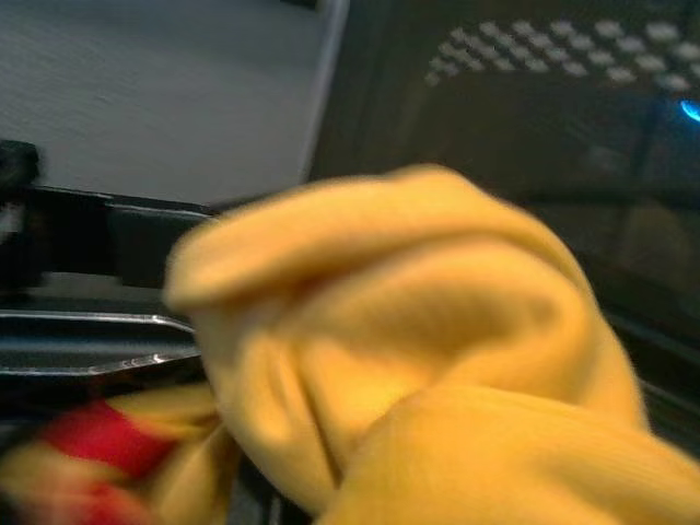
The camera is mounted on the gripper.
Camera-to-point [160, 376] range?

Depth: 0.073 m.

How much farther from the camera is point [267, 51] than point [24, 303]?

The gap is 0.373 m.

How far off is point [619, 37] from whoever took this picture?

It's 0.227 m away.

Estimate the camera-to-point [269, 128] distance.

That's 0.477 m.

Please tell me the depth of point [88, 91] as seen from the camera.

That's 0.350 m.

